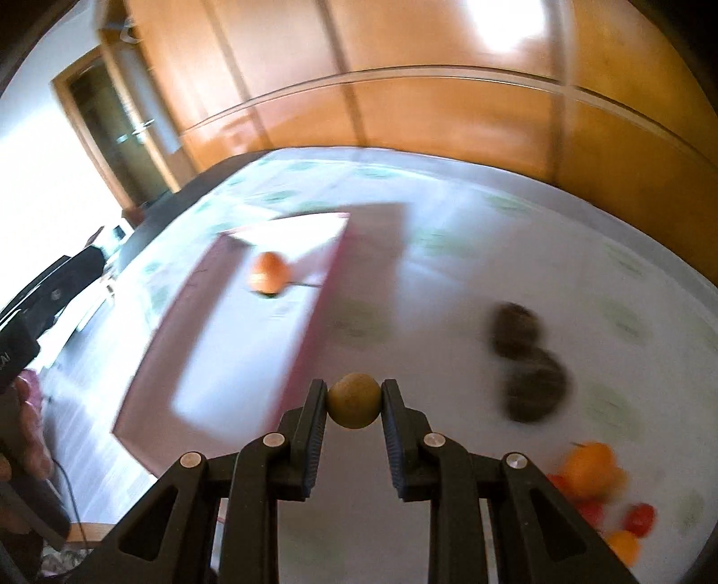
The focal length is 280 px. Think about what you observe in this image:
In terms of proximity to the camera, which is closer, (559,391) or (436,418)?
(559,391)

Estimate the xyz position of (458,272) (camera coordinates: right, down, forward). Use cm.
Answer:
(9.6, -3.7, 23.7)

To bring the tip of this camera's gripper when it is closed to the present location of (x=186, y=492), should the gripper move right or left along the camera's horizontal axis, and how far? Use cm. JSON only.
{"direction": "left", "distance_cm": 4.3}

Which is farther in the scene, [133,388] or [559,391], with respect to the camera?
[133,388]

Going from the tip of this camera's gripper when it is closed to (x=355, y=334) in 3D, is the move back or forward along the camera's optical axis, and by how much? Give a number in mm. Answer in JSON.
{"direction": "forward", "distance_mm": 92}

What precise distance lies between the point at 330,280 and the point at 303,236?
99mm

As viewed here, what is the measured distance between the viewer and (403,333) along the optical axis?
213 mm

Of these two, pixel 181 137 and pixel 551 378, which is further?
pixel 181 137

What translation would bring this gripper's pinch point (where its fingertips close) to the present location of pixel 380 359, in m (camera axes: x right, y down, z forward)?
(0.019, -0.002, 0.075)

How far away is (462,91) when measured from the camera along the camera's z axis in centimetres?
28.4

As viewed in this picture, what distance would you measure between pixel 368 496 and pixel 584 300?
0.796 ft

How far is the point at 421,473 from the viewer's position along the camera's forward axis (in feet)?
0.21

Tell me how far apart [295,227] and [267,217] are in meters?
0.11

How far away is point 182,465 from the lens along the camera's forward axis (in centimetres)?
5.8

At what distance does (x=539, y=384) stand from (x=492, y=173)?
1.062 feet

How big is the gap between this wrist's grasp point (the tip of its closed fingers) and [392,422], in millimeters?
44

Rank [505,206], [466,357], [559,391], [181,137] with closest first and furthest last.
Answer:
[559,391] < [466,357] < [505,206] < [181,137]

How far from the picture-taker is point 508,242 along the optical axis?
0.803ft

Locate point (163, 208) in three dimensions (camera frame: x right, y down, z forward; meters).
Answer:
(-0.586, -0.323, 0.658)

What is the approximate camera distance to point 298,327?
9.32 inches

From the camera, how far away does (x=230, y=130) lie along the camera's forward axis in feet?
2.39

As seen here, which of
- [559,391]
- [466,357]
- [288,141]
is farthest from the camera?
[288,141]

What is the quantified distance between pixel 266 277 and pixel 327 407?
17.1 cm

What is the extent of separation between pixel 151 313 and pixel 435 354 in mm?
376

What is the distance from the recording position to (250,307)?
10.48 inches

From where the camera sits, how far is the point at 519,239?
9.61 inches

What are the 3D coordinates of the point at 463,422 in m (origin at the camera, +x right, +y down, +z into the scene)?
(0.073, 0.072, 0.163)
